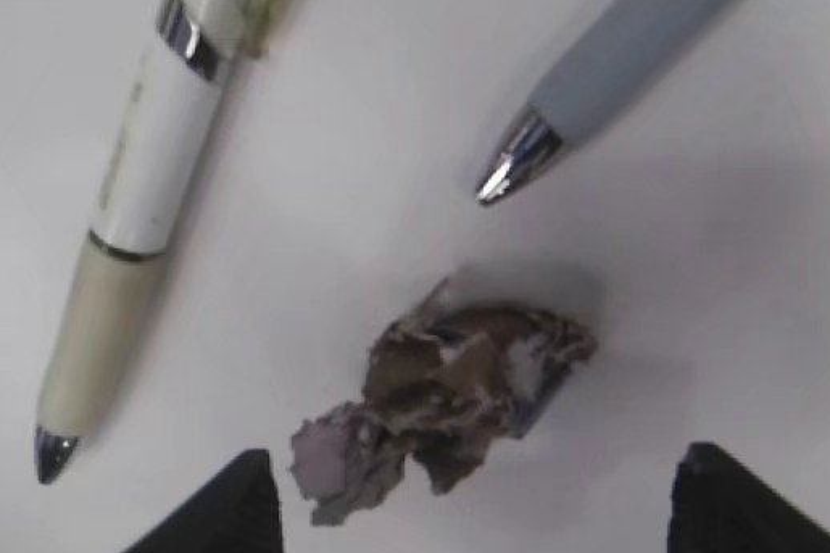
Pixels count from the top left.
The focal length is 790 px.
Q: What distance is the cream pen from the robot's fingertips? Answer in cm.
A: 6.5 cm
Q: Relative to the gripper's current aim, how far over and up or down is the crumpled paper scrap? Answer in cm.
A: 0.4 cm to the left and 1.1 cm up
